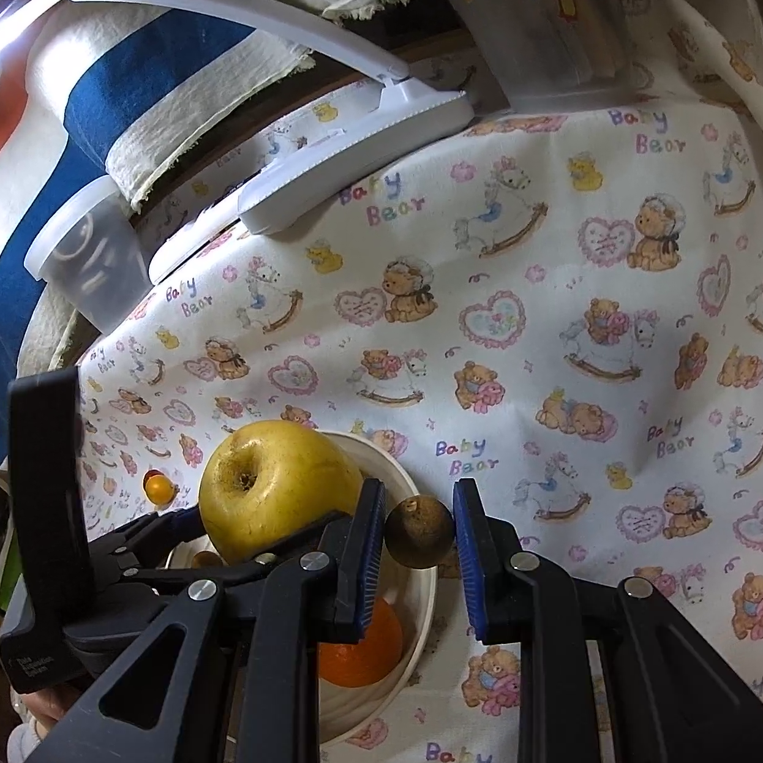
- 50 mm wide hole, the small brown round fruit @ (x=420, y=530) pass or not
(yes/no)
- Yes
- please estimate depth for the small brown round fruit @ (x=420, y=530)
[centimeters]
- About 11.3 cm
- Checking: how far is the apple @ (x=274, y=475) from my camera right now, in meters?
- About 0.149 m
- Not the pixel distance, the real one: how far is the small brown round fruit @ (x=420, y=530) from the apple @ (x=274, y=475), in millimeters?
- About 72 mm
